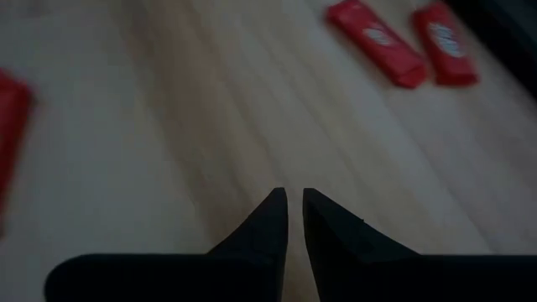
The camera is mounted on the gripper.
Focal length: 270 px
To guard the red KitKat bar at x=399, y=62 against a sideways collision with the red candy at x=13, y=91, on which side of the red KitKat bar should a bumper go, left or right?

left

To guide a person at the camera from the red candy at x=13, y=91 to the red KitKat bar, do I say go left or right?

right

